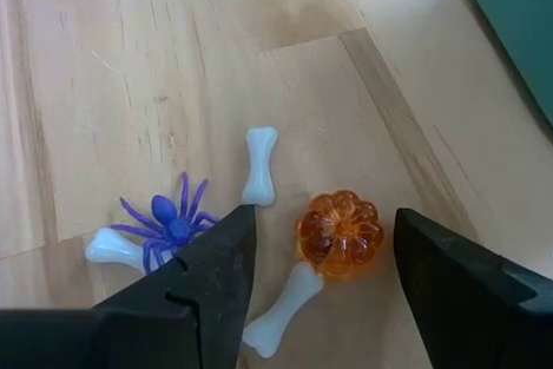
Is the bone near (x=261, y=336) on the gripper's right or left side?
Hmm, left.
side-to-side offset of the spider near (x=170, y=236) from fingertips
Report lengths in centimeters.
Probably 4.5cm to the left.
